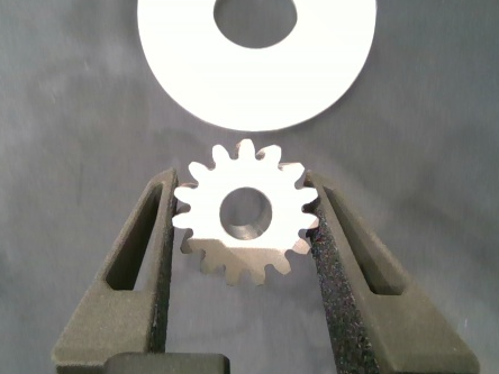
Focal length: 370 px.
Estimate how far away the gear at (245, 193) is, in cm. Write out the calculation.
Actual size ~ 3.6 cm
Edges: (245, 139), (245, 268)
Size in pixels = 268 - 139 = 129 px
Depth = focal length * actual size / size in pixels = 370 * 3.6 / 129 = 10.3 cm
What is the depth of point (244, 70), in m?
0.214
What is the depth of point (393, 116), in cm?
21.8
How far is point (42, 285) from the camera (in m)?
0.220
